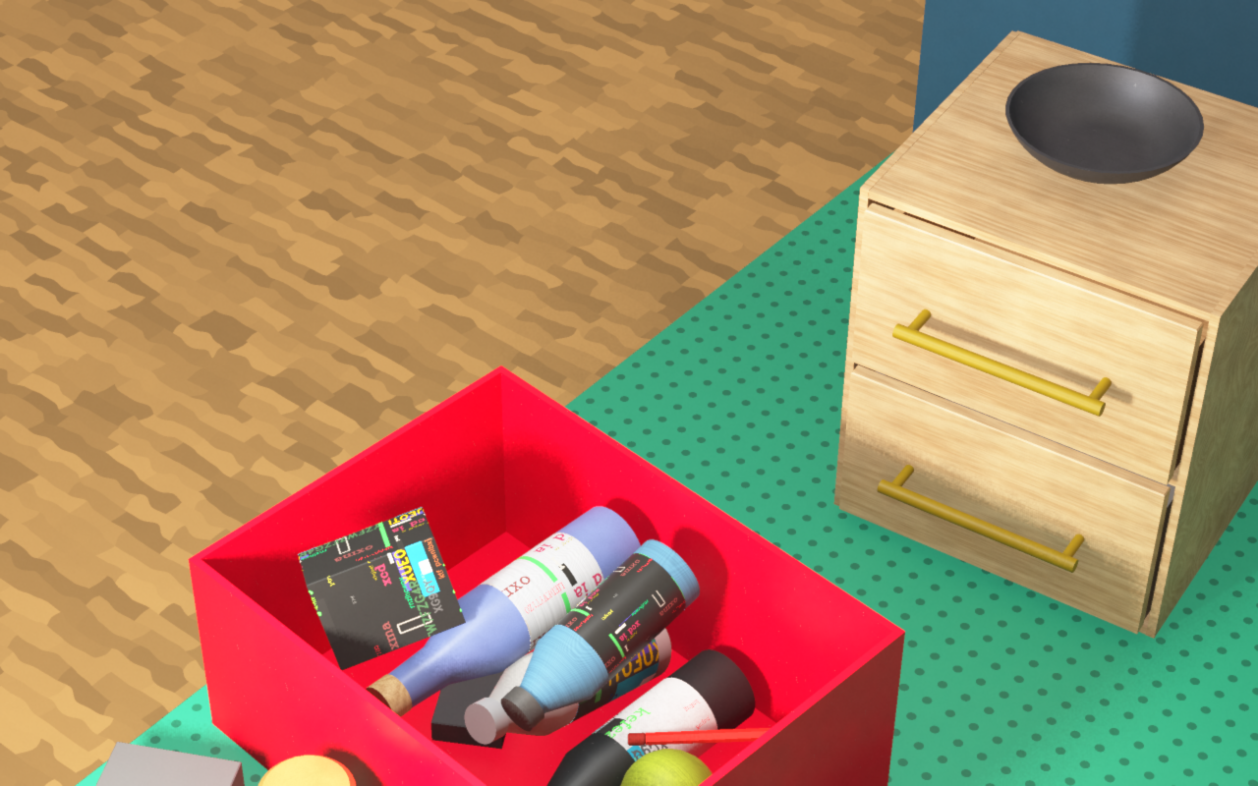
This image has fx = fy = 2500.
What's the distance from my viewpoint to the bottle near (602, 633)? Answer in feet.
Its depth is about 5.7 ft.
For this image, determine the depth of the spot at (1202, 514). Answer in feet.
Around 6.3 ft.
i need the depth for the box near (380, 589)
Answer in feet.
That's 5.6 ft.
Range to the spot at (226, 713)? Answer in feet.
6.0 ft.
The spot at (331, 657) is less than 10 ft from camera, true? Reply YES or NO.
YES
